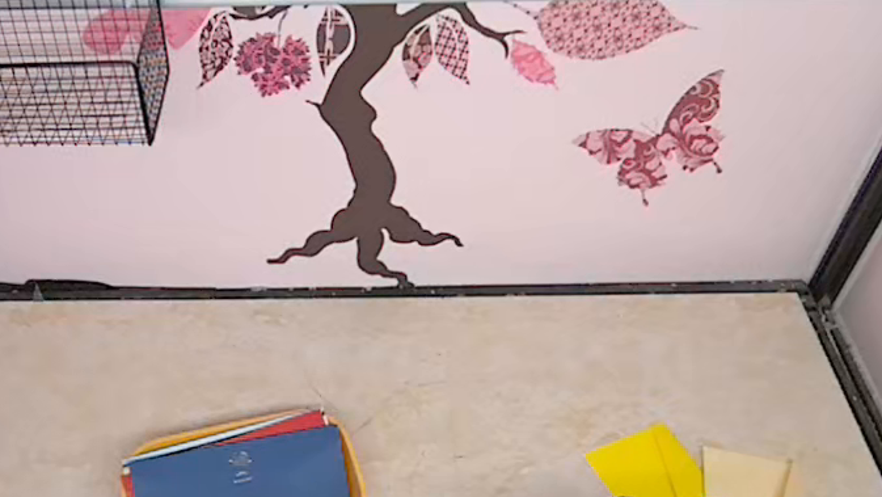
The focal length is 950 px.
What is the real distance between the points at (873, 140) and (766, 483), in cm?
43.1
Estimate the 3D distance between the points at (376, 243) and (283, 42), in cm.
30.1
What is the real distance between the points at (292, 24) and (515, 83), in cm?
25.9
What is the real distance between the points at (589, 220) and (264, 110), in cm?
43.8
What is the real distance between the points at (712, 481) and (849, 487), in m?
0.150
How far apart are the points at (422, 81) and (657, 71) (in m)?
0.258
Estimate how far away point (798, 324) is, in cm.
120.9
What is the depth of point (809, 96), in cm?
107.3
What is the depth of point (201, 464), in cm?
97.8
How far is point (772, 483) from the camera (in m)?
1.042
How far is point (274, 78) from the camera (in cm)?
107.1
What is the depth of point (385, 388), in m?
1.140
